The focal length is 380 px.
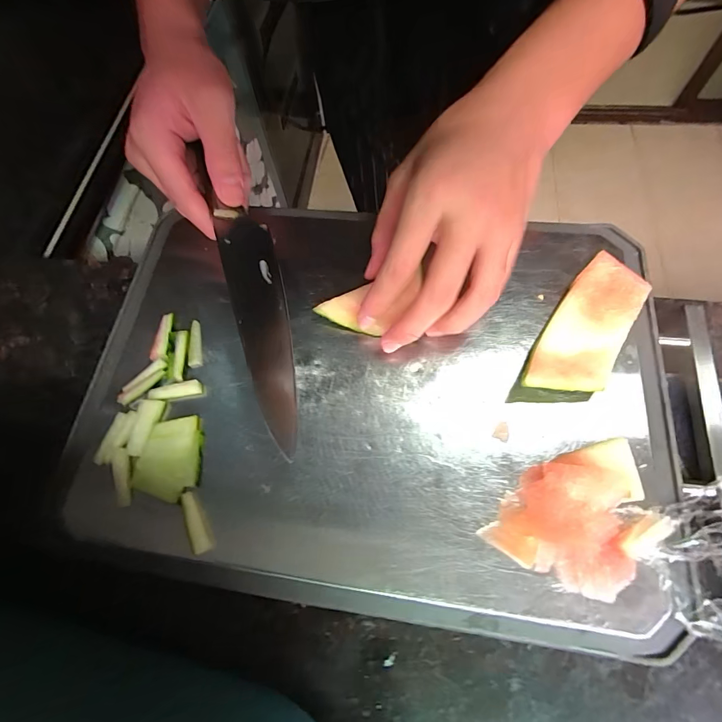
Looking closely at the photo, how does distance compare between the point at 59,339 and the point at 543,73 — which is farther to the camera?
the point at 59,339

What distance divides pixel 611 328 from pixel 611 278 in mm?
32

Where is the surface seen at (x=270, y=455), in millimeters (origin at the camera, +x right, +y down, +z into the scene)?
(-57, 59, 238)

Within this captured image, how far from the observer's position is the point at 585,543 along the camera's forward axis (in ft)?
0.654

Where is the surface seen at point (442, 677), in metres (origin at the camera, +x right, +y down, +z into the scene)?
(0.045, 0.173, 0.208)

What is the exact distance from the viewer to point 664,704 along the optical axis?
7.78 inches

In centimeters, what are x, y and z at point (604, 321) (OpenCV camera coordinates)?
(15.6, -2.5, 24.4)

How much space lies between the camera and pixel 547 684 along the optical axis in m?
0.204

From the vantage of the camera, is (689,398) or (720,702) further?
(689,398)

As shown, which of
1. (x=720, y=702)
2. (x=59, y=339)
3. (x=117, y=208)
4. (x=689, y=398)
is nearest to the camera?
(x=720, y=702)

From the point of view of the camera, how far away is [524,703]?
202 mm

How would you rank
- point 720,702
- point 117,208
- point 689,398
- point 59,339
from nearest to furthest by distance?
point 720,702
point 689,398
point 59,339
point 117,208

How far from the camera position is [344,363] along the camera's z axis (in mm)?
259

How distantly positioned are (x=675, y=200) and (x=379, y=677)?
172.8 centimetres

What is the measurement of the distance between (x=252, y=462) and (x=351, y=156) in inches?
21.24

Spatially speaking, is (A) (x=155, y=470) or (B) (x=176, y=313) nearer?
(A) (x=155, y=470)

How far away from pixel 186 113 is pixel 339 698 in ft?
1.190

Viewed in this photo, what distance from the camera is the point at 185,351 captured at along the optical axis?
263 mm

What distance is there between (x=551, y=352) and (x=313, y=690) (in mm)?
238

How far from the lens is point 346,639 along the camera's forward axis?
0.218 metres

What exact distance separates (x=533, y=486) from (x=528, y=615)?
2.54 inches

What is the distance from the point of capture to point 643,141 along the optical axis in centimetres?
135.7

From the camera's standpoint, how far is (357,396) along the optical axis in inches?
9.81
